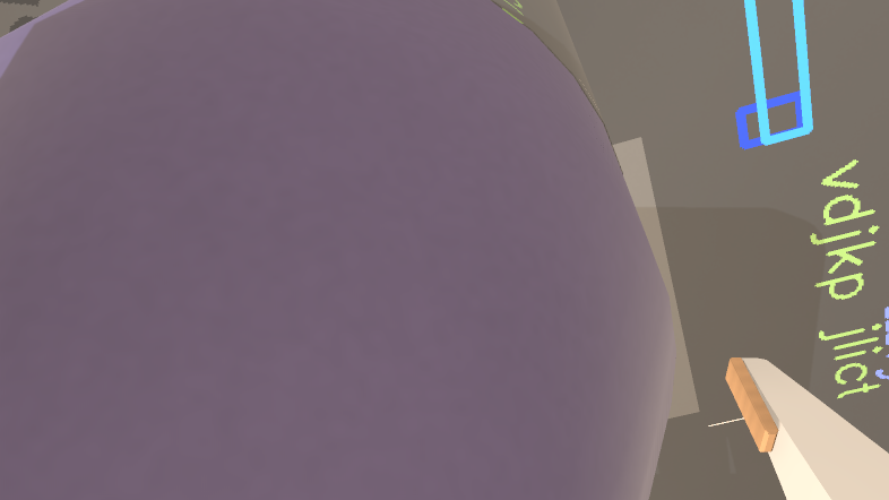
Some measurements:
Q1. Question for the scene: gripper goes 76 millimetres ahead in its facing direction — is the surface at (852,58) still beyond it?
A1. no

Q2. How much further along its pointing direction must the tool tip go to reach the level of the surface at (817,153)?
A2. 57 millimetres

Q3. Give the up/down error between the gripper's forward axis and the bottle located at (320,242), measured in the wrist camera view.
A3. up by 67 millimetres

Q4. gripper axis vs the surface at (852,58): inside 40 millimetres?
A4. no

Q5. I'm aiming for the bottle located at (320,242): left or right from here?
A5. left

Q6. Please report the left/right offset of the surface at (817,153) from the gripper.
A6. right by 72 millimetres

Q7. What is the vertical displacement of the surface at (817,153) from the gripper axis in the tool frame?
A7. up by 13 millimetres

